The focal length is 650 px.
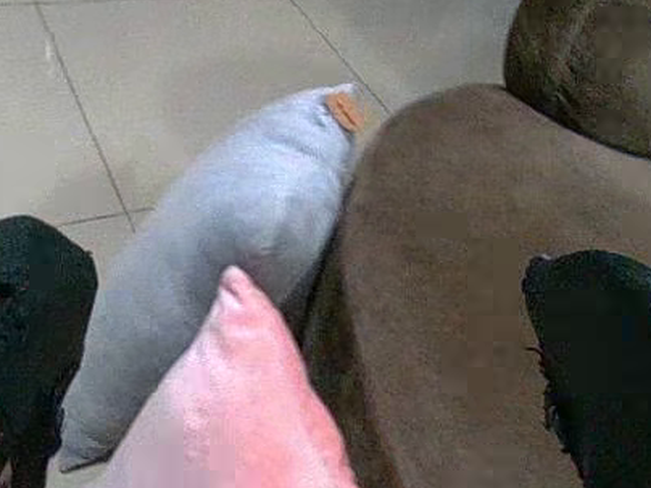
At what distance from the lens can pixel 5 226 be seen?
0.293ft

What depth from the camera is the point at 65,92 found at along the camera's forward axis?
40.34 inches

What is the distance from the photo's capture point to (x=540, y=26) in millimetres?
600

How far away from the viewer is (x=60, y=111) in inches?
39.14

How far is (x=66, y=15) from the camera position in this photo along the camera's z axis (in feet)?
3.81

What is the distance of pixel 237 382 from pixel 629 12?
1.434ft

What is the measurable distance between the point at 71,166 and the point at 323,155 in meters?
0.54

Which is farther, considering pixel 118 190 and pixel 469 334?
pixel 118 190

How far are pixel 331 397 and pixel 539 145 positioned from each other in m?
0.27

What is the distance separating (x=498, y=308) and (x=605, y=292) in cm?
33.9

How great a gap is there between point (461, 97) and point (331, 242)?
215mm

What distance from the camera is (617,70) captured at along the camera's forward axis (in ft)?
1.91

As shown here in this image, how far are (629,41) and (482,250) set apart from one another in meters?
0.26

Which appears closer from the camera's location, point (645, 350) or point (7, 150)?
point (645, 350)

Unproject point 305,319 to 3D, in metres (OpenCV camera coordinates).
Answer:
(-0.016, 0.059, 0.513)

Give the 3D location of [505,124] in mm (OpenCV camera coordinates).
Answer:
(156, -104, 580)

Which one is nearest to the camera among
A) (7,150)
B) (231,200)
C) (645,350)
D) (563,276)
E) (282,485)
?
(645,350)

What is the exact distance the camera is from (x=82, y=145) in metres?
0.96

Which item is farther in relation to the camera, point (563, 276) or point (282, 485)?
point (282, 485)

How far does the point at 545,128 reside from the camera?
592 millimetres

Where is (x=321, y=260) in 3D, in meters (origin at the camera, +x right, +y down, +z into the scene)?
(-0.003, 0.012, 0.496)

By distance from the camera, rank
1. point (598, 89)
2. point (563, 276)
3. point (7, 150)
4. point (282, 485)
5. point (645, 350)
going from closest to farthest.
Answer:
point (645, 350) → point (563, 276) → point (282, 485) → point (598, 89) → point (7, 150)

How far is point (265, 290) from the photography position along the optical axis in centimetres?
45.5
